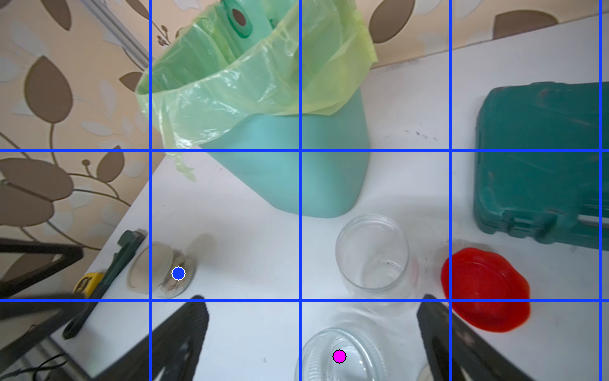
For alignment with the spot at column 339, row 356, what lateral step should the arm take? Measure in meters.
right by 0.035 meters
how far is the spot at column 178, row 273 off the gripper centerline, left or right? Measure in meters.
left by 0.242 meters
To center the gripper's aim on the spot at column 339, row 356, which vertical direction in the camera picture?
down
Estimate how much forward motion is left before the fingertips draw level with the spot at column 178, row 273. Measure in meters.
0.216 meters
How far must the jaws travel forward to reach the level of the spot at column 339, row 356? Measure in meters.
0.082 meters
